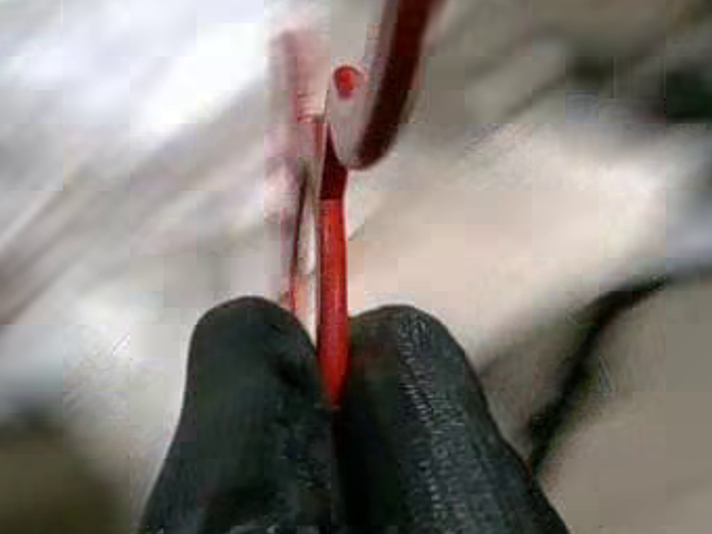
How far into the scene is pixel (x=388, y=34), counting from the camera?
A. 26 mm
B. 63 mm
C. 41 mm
B. 63 mm
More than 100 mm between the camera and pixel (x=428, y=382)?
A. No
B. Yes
A. No
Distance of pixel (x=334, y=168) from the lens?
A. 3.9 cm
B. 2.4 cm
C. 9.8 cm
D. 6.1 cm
C. 9.8 cm
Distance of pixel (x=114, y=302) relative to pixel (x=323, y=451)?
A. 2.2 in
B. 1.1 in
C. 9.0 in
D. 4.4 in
C. 9.0 in
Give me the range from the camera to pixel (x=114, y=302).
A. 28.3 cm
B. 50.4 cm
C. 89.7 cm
A. 28.3 cm
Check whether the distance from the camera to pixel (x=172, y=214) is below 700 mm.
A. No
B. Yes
B. Yes
